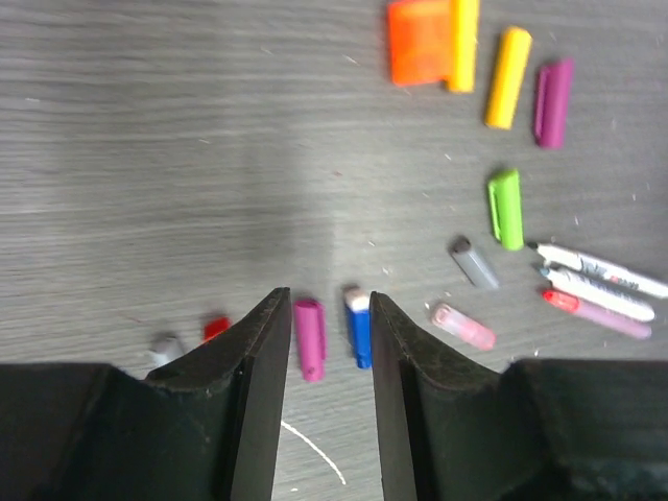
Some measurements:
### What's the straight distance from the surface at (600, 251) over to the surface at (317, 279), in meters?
0.181 m

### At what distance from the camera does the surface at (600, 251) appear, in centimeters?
25.0 cm

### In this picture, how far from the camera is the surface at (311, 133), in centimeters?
17.4 cm

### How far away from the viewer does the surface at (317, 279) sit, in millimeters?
195 mm

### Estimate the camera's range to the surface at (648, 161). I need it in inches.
9.5 in

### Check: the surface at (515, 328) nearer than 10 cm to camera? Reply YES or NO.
NO

